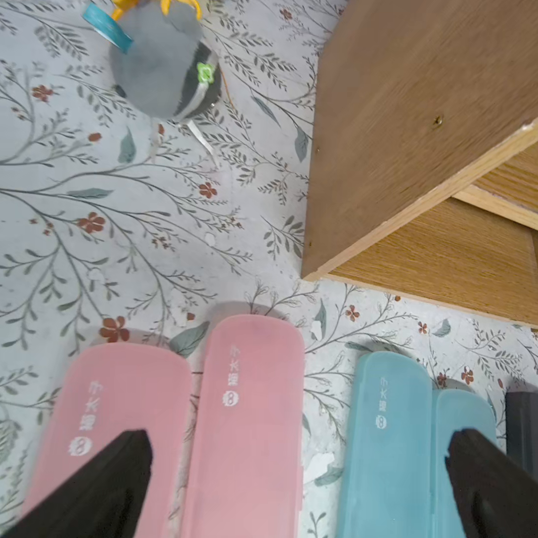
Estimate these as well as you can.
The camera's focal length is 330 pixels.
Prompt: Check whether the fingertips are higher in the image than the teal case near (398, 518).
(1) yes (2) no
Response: (1) yes

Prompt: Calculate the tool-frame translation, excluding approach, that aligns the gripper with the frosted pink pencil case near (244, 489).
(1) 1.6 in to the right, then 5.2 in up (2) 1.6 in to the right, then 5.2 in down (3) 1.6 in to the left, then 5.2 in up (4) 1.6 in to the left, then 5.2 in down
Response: (4) 1.6 in to the left, then 5.2 in down

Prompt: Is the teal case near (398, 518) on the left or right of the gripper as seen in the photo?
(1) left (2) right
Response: (2) right

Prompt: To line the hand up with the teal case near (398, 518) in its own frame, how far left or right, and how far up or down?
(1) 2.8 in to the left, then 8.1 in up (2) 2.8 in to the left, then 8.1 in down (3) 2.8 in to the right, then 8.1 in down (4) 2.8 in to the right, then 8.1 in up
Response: (3) 2.8 in to the right, then 8.1 in down

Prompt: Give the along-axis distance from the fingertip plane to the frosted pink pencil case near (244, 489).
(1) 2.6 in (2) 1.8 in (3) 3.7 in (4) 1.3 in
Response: (1) 2.6 in

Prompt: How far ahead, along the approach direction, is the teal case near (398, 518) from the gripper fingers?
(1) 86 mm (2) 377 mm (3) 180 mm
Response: (1) 86 mm

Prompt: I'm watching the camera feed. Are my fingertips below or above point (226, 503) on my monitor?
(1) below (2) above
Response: (2) above

